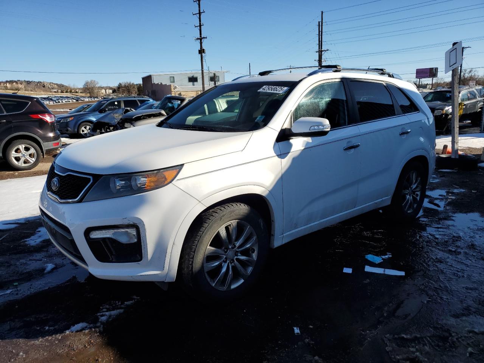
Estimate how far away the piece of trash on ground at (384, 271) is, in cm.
351.4
